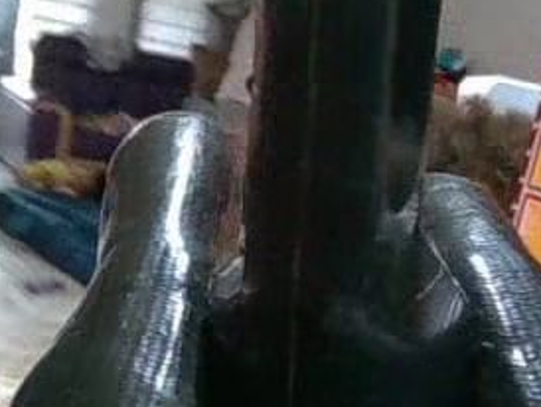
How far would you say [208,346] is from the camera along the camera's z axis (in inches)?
2.52

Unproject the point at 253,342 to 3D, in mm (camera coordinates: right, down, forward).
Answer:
(-1, 11, 62)

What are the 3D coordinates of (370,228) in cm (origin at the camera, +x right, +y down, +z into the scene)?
(0.7, 0.2, 5.9)

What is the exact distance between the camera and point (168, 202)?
0.250ft

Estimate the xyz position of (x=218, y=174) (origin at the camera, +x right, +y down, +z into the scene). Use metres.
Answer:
(-0.006, -0.003, 0.085)

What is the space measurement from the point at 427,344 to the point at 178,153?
39mm

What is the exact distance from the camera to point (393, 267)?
6.1 cm

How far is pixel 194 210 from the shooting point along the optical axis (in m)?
0.075

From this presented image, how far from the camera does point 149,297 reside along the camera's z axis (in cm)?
6.3

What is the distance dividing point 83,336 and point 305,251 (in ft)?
0.059

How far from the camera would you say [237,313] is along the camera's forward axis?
0.064 meters

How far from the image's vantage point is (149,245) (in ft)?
0.226

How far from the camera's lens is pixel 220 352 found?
64 millimetres

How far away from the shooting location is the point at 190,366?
0.059m
